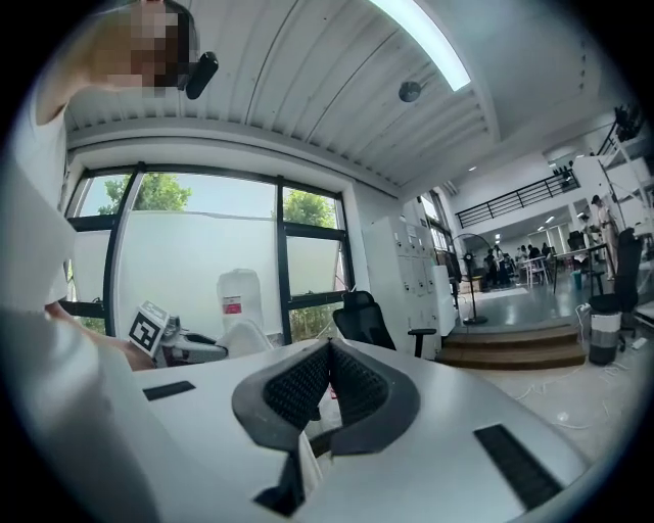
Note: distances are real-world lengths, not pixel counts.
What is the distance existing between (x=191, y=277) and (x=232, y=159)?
1289 mm

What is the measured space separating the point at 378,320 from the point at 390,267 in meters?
0.56

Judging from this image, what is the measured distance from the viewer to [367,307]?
1431 mm

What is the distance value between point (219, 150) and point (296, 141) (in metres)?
0.88

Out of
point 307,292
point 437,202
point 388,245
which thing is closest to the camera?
point 388,245

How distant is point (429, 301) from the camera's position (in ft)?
5.58

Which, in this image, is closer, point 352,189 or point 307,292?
point 307,292

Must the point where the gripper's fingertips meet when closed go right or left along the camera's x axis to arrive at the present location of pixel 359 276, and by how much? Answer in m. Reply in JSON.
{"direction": "right", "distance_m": 0.384}

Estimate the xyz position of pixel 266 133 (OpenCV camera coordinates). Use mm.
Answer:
(-698, -1410, 1337)

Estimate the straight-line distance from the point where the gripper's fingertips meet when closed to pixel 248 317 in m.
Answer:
0.93

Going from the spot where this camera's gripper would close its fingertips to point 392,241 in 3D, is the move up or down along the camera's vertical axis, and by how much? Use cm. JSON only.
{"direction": "up", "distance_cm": 25.9}

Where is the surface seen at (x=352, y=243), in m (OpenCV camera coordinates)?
(0.303, -0.243, 2.076)

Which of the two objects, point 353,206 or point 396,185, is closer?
point 353,206

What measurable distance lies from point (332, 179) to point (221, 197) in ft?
4.61

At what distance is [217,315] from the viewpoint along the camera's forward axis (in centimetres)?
118.6

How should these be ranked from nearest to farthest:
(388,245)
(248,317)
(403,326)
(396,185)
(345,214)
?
1. (248,317)
2. (403,326)
3. (388,245)
4. (345,214)
5. (396,185)

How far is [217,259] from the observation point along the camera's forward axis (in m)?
1.28

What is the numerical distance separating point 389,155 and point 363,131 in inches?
24.83

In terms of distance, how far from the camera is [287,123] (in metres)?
1.32

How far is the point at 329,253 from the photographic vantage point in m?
2.02

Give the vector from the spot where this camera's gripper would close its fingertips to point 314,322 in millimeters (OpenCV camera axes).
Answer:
(-172, 647, 1596)

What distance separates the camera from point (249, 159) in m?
1.41

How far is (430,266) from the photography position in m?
1.90

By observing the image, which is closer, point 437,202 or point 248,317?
point 248,317

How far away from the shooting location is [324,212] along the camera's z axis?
2.12m

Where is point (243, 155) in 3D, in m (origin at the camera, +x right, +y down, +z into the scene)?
(-0.916, -1.127, 1.330)

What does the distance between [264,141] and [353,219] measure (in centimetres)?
143.3
